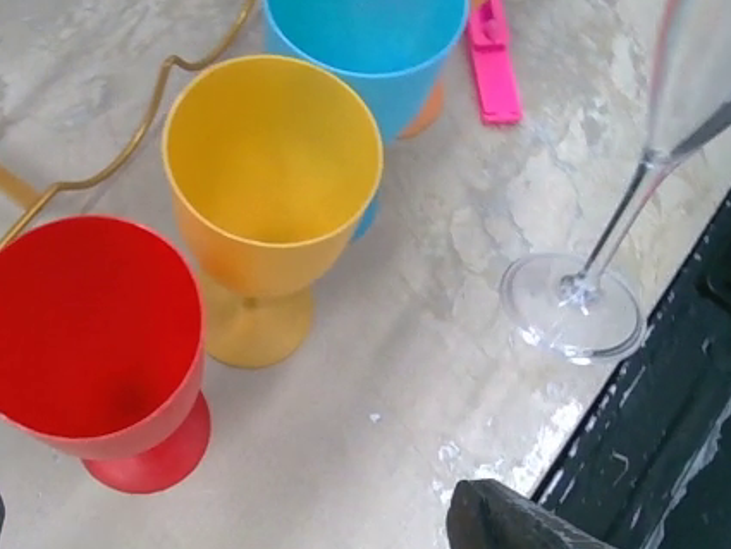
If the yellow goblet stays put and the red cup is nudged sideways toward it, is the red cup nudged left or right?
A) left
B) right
B
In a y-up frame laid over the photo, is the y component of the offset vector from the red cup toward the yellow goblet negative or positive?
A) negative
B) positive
B
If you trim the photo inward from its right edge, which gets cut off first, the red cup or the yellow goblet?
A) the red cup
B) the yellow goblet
B
